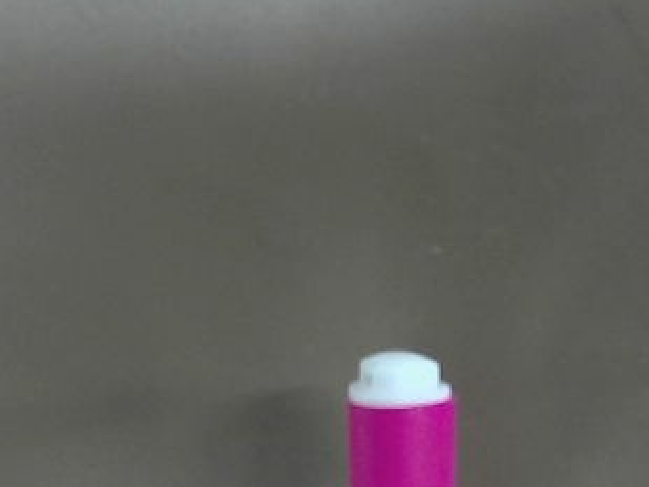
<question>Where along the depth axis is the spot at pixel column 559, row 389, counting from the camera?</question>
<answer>16 centimetres</answer>
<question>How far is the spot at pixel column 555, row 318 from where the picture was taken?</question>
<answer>16 centimetres</answer>
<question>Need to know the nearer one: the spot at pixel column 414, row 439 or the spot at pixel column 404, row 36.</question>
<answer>the spot at pixel column 414, row 439</answer>
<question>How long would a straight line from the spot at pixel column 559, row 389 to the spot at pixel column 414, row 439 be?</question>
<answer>4 centimetres</answer>
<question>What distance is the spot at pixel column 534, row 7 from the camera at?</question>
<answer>16 centimetres</answer>
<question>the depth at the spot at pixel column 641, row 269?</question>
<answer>16 centimetres</answer>
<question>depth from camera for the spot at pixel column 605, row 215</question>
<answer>16 centimetres</answer>
